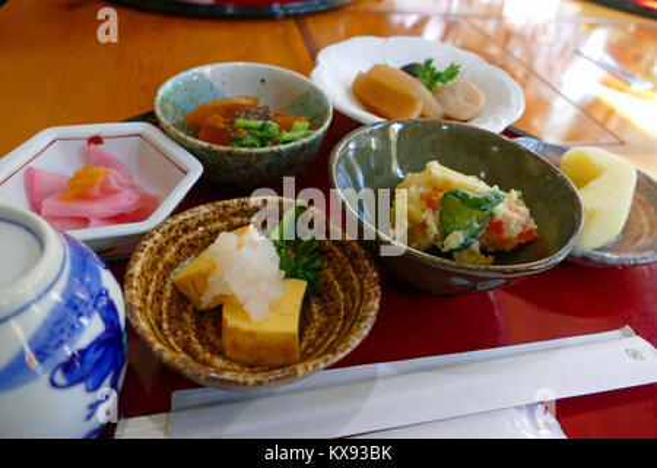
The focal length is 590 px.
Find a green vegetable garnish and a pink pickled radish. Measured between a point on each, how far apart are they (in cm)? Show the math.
Green vegetable garnish: pixel (297, 249), depth ≈ 25.8 cm
Pink pickled radish: pixel (91, 205), depth ≈ 26.3 cm
Gap in the image plane ≈ 9.5 cm
Depth gap = 26.3 − 25.8 = 0.5 cm
Total distance = √(gap in the image plane² + depth gap²) = √(9.5² + 0.5²) = 9.5 cm
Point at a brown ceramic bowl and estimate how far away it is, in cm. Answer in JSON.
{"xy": [203, 329], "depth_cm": 24.1}
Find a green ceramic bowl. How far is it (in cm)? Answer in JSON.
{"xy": [463, 157], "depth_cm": 30.7}
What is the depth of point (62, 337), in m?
0.18
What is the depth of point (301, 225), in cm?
25.9
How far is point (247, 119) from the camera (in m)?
0.31
